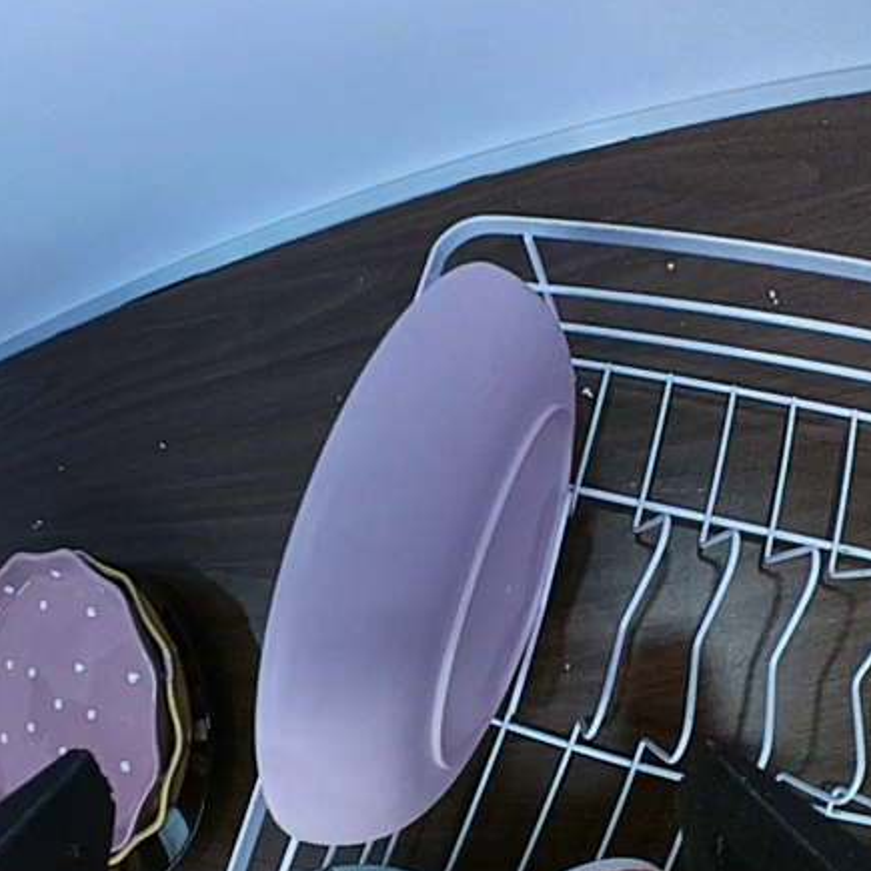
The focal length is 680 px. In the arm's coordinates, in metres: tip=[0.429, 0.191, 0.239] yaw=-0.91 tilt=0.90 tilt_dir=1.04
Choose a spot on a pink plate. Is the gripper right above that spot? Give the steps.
Pink plate: pixel (409, 595)
Going straight down, the gripper lands at: (607, 729)
Error right in the picture ≈ -0.014 m
Error up in the picture ≈ 0.039 m
Picture right, in the arm's axes = (cos(yaw), sin(yaw)) = (cos(-0.91), sin(-0.91)) = (0.614, -0.790)
Picture up, in the arm's axes = (-sin(yaw), cos(yaw)) = (0.790, 0.614)
Move = error right × picture right + error up × picture up = -0.014 × (0.614, -0.790) + 0.039 × (0.790, 0.614) = (0.022, 0.035) m
Goal = tip + move = (0.429, 0.191) + (0.022, 0.035) = (0.451, 0.226) m
Length of the move = √(0.022² + 0.035²) = 0.041 m
Lined up (within 0.02 m)? 0.041 ≥ 0.02, so no
